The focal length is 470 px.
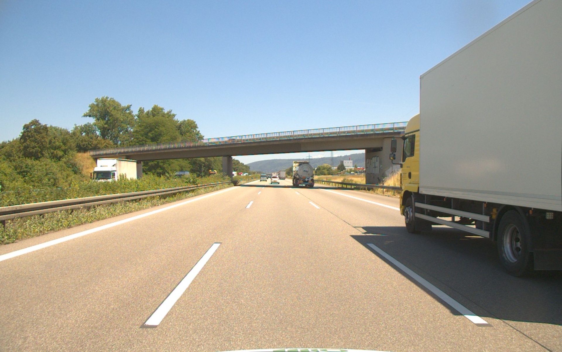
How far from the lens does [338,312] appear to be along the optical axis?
537 centimetres

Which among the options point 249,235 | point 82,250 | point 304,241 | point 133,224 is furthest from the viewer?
point 133,224

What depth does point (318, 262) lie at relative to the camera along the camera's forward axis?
28.2ft

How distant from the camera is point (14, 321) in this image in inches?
193

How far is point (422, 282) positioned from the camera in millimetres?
6939

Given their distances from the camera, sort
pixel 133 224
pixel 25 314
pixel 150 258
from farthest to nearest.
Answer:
pixel 133 224 > pixel 150 258 > pixel 25 314

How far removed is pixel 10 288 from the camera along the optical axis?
633cm

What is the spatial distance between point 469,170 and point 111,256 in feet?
23.0

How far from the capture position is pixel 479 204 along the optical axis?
10.7 meters

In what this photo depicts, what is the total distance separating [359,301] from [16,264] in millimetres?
5970

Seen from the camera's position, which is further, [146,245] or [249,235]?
[249,235]

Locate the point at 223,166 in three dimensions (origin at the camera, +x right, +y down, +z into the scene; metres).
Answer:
(-9.96, -1.03, 75.94)

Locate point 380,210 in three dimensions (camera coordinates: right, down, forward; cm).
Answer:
(439, 163, 2178)

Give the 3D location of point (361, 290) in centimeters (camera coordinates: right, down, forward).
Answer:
(103, 152, 645)

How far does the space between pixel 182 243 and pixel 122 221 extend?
574 cm

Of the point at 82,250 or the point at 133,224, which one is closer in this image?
the point at 82,250

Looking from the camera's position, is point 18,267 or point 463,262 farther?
point 463,262

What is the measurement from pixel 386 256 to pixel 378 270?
1300 millimetres

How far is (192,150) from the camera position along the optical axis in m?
78.2

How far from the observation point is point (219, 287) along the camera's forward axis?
6541 mm

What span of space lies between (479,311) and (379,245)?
5115 millimetres

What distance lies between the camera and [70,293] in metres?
6.14

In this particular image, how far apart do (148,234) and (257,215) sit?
22.9 ft
